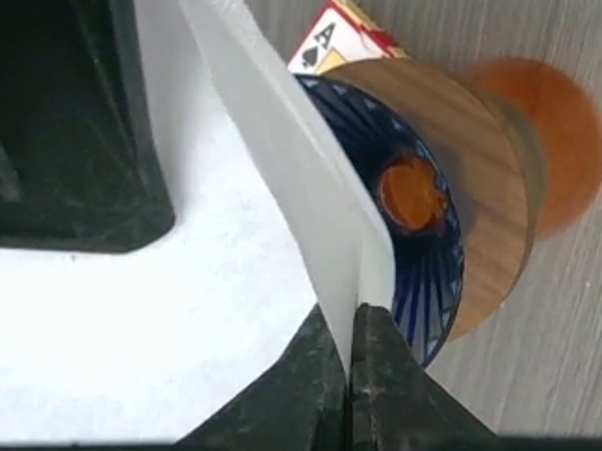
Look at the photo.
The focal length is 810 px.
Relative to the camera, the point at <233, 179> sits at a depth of 15cm.
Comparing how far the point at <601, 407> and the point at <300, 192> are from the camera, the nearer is the point at <300, 192>.
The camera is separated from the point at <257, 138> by 15cm.
